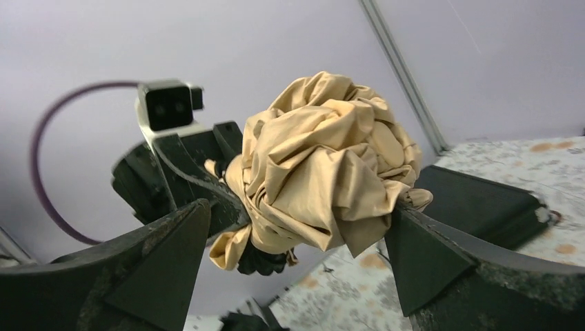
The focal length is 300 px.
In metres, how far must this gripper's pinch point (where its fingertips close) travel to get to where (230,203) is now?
0.060

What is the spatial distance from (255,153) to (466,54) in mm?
776

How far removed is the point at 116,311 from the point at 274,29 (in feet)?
2.608

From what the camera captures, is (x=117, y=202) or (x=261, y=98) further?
(x=261, y=98)

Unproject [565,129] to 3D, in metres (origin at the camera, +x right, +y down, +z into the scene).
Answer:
(0.588, -0.085, 0.642)

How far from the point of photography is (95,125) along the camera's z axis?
2.083 feet

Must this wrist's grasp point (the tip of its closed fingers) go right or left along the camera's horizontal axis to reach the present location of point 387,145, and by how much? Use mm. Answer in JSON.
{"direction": "right", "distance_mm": 40}

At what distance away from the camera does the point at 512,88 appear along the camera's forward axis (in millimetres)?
678

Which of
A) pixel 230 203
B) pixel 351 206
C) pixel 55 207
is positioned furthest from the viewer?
pixel 55 207

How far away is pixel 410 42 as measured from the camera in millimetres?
824

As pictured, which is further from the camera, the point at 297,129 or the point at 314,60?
the point at 314,60

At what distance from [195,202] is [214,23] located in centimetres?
70.1

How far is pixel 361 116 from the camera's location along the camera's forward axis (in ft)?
0.393

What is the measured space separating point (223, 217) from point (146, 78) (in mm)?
590

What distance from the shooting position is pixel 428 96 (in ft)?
2.903

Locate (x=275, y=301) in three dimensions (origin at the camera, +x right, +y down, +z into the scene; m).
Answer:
(-0.046, 0.307, 0.688)

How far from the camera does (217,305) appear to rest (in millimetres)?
733

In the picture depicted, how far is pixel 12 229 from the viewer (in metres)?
0.588

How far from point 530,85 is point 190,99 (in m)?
0.722

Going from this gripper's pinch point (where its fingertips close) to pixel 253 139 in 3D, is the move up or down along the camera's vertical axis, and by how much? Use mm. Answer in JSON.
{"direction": "up", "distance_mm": 34}

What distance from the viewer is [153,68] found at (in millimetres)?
671

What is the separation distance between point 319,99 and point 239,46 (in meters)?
0.678

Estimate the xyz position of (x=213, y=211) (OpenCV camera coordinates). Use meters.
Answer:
(-0.060, 0.031, 0.218)

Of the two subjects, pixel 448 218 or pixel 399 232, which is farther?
pixel 448 218

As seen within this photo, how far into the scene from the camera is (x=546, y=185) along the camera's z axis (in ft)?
1.777

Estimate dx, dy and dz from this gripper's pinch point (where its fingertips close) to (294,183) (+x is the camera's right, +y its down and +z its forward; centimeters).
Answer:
(0.0, -1.3, -2.8)

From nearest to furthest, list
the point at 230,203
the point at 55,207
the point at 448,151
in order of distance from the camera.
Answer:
the point at 230,203
the point at 55,207
the point at 448,151
